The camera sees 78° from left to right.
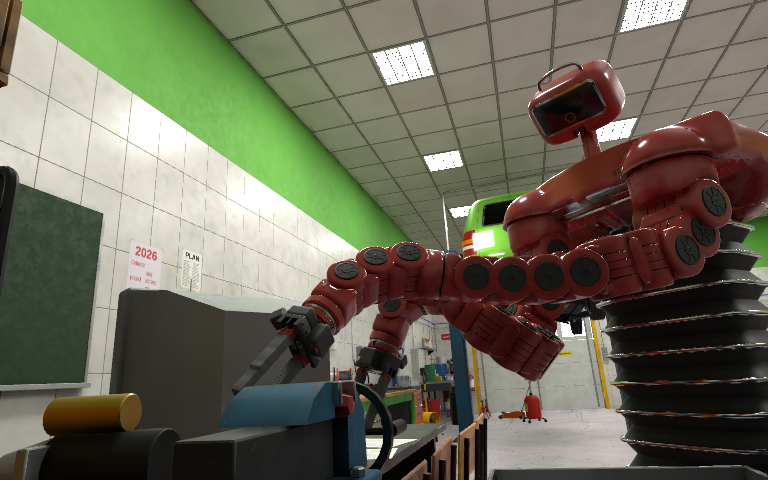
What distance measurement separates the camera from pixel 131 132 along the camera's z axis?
3158 millimetres

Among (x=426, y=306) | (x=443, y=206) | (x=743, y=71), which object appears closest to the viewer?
(x=426, y=306)

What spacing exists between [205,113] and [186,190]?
786mm

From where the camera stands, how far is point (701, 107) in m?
6.185

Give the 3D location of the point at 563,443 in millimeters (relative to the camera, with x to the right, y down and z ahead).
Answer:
(2446, 2773, 6441)

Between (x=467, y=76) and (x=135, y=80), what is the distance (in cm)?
338.1

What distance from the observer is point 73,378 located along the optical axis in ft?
8.183

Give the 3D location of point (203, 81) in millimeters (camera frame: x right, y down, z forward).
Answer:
(-1541, -1353, 4034)

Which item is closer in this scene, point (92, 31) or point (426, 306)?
point (426, 306)

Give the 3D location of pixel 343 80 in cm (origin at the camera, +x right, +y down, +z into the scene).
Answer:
(-44.4, -175.0, 518.7)

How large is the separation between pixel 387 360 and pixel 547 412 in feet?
37.937

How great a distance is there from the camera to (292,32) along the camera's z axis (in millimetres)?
4433

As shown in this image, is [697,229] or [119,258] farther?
[119,258]

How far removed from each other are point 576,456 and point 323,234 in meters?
4.019

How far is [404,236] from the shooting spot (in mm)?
10844

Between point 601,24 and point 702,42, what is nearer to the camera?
point 601,24

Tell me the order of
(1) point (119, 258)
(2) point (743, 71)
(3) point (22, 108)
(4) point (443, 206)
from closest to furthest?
(3) point (22, 108)
(1) point (119, 258)
(2) point (743, 71)
(4) point (443, 206)

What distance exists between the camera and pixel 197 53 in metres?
4.005

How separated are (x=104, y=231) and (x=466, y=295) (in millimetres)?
2765

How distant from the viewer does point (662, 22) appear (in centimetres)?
458.4

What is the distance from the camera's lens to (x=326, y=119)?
5.937 metres

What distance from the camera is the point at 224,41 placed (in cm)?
444.8

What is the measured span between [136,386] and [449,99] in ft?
17.023
